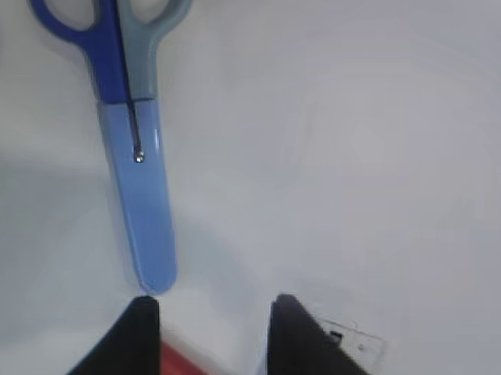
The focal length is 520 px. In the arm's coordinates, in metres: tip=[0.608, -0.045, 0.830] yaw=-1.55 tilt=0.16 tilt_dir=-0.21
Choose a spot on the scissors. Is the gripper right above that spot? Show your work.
Scissors: at (119, 45)
Spot straight below the gripper: (206, 242)
Error right in the picture: about -0.030 m
Error up in the picture: about 0.068 m
Picture right, in the arm's axes = (cos(yaw), sin(yaw)) = (cos(-1.55), sin(-1.55)) = (0.021, -1.000)
Picture up, in the arm's axes = (-sin(yaw), cos(yaw)) = (1.000, 0.021)
Move = error right * picture right + error up * picture up = -0.030 * (0.021, -1.000) + 0.068 * (1.000, 0.021) = (0.067, 0.031) m
Target = tip + move = (0.608, -0.045) + (0.067, 0.031) = (0.675, -0.014) m
Length of the move = sqrt(0.067^2 + 0.031^2) = 0.074 m
Lined up (within 0.02 m)? 0.074 >= 0.02, so no
